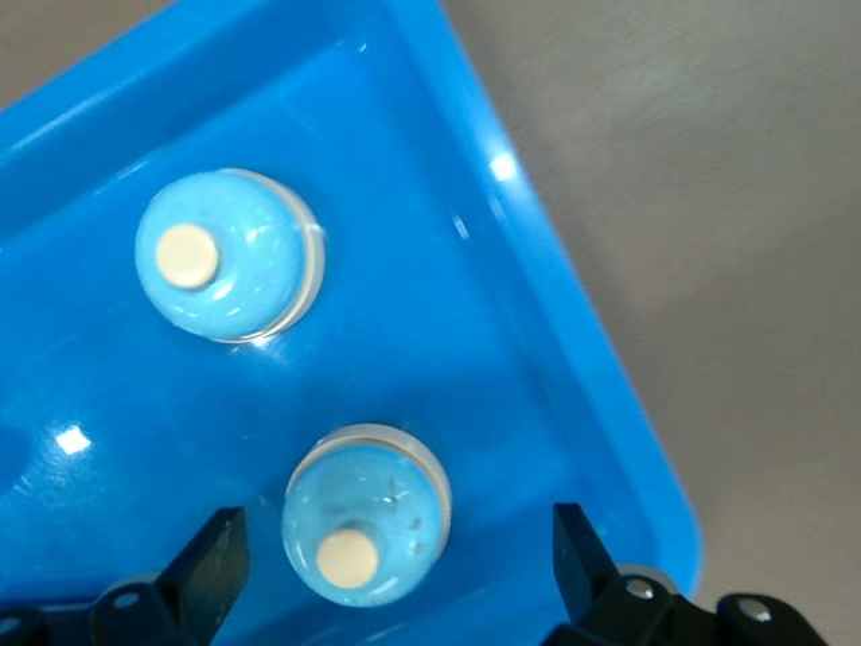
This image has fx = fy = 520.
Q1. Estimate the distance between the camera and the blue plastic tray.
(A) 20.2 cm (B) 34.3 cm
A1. (A) 20.2 cm

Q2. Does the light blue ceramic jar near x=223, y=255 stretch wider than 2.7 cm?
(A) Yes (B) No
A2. (A) Yes

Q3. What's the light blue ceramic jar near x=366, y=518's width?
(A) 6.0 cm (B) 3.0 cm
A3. (A) 6.0 cm

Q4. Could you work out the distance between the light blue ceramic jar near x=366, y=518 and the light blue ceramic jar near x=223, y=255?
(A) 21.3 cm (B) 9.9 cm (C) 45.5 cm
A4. (B) 9.9 cm

